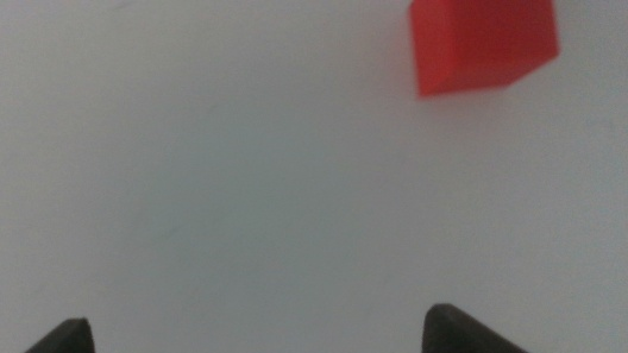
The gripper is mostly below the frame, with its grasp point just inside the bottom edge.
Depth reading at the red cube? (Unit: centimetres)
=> Maybe 24.3 cm.
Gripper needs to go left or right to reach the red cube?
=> Right, judging by the image.
